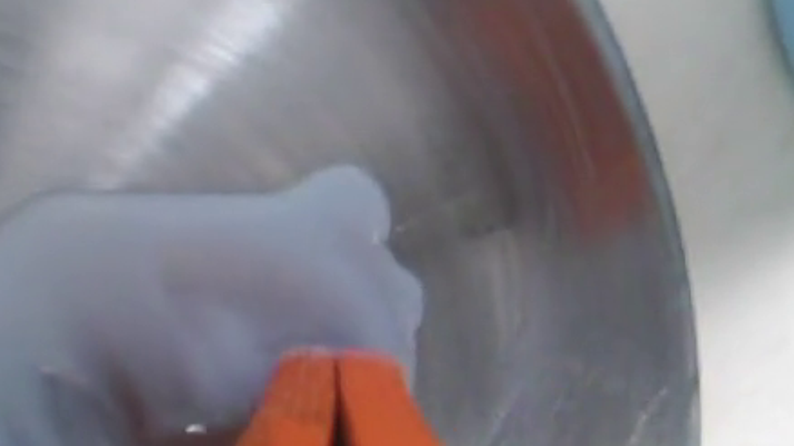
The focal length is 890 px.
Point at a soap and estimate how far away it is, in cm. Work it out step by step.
Location: (113, 329)
Endpoints: (58, 195), (220, 434)
Apparent size = sqrt((220 - 58)**2 + (434 - 195)**2) = 289 px
Physical size ~ 3.8 cm
Distance = focal length * physical size / apparent size = 890 * 3.8 / 289 = 11.7 cm
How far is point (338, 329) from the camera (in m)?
0.123
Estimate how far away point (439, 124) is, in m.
0.123
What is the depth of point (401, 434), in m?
0.094
